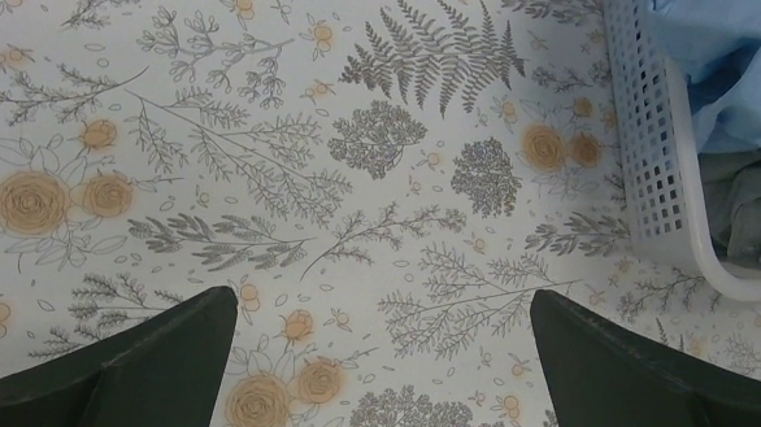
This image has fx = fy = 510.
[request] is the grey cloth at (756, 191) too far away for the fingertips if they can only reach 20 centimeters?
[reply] Yes.
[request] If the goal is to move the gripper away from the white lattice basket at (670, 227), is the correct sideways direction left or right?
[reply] left
